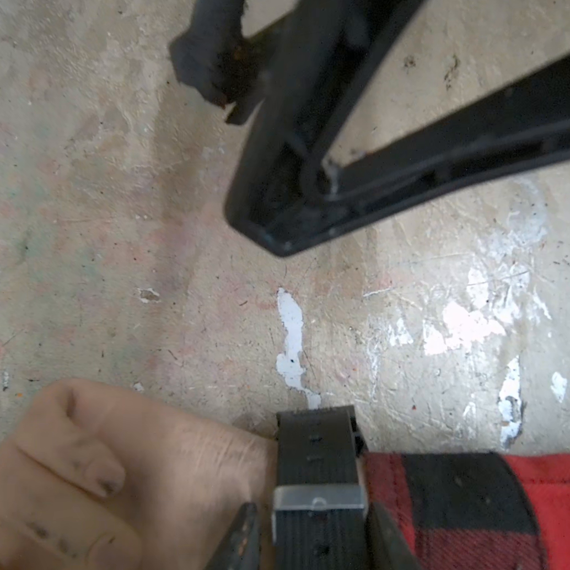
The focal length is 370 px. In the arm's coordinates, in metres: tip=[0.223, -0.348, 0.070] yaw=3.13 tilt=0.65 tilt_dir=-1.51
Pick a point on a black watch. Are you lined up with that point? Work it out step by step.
Black watch: pixel (319, 466)
Where the gripper would land if it went straight down: (315, 525)
Error right in the image: about 0.001 m
Error up in the image: about 0.014 m
Image right, in the arm's axes = (cos(yaw), sin(yaw)) = (cos(3.13), sin(3.13)) = (-1.000, 0.012)
Image up, in the arm's axes = (-sin(yaw), cos(yaw)) = (-0.012, -1.000)
Move = error right * image right + error up * image up = 0.001 * (-1.000, 0.012) + 0.014 * (-0.012, -1.000) = (-0.001, -0.014) m
Target = tip + move = (0.223, -0.348) + (-0.001, -0.014) = (0.222, -0.362) m
Length of the move = sqrt((-0.001)^2 + (-0.014)^2) = 0.014 m
Lined up (within 0.02 m)? 0.014 < 0.02, so yes
